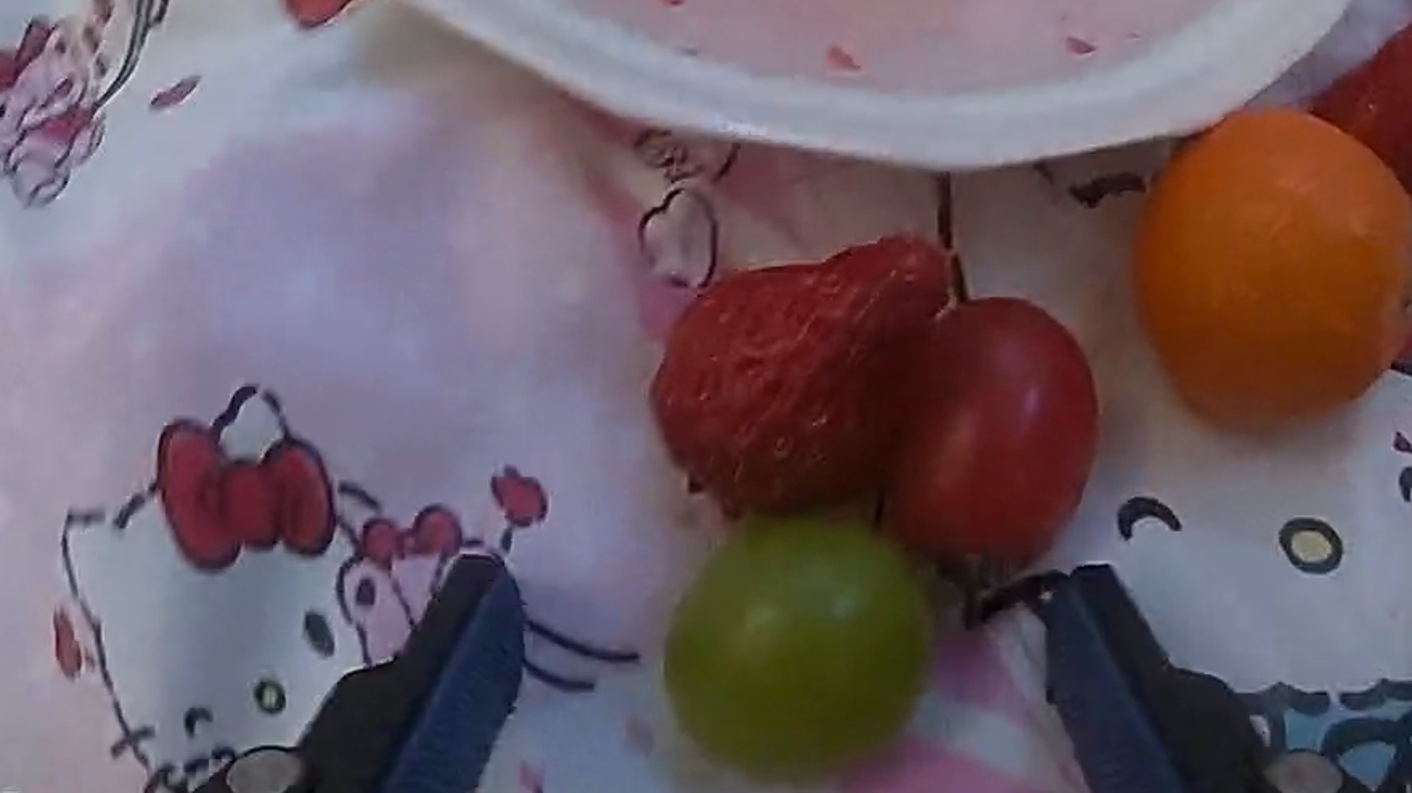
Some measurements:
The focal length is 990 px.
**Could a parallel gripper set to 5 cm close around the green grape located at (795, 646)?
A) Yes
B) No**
A

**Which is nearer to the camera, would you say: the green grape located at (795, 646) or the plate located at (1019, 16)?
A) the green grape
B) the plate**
A

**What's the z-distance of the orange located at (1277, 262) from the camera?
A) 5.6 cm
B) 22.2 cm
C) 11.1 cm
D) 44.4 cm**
C

